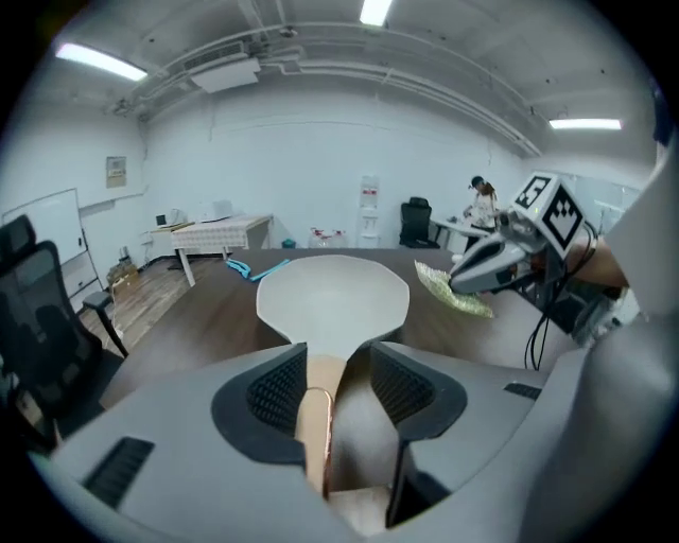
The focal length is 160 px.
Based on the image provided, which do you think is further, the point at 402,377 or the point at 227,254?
the point at 227,254

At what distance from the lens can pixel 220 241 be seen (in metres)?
1.476

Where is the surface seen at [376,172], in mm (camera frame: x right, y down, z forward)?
(573, -1555, 2345)

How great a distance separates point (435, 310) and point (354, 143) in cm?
272.1

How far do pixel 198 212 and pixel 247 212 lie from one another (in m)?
0.771

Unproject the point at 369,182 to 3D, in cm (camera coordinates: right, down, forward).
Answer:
(45.7, -134.4, 233.4)

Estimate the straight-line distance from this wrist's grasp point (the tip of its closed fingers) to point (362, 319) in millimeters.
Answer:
252

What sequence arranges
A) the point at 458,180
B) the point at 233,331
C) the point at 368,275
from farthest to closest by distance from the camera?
the point at 458,180
the point at 368,275
the point at 233,331

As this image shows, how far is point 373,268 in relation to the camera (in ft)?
1.367

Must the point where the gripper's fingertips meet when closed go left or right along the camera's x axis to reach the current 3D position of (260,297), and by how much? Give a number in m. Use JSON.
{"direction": "left", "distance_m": 0.156}

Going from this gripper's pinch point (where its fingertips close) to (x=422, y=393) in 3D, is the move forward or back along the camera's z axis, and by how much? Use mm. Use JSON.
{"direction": "back", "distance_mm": 57}

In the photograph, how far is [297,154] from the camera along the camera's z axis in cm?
212.2

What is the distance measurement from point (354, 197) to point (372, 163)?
2.095ft

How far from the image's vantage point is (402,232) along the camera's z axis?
2475 mm

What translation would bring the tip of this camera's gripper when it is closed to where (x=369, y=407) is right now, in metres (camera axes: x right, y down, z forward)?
(0.033, 0.146, 0.074)

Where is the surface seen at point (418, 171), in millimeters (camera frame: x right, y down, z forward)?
(1356, -1692, 2390)

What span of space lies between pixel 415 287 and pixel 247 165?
9.462 ft

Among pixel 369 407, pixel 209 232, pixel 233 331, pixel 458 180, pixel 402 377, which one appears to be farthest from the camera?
pixel 458 180

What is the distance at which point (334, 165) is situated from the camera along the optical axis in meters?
2.251

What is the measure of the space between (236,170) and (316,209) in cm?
150.0

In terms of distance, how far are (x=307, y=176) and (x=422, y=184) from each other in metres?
1.983

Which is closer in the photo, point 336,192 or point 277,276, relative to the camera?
point 277,276

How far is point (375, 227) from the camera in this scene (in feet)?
8.140

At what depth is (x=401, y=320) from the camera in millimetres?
267

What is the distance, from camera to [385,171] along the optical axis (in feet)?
7.705

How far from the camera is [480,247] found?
0.195m
